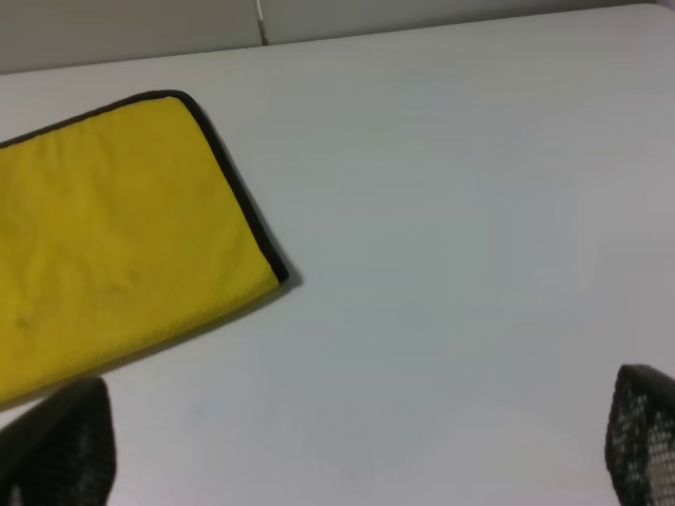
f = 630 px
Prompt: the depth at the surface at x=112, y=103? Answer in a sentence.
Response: That's 62.1 centimetres.

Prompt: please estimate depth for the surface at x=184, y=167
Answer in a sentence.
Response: It's 55.0 centimetres away.

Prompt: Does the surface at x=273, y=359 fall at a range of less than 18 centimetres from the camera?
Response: No.

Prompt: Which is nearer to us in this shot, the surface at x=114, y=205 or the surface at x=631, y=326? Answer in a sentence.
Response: The surface at x=631, y=326 is in front.

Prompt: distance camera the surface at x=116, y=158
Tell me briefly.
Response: Roughly 56.6 centimetres from the viewpoint.

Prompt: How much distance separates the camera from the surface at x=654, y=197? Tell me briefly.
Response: Maybe 48.9 centimetres.

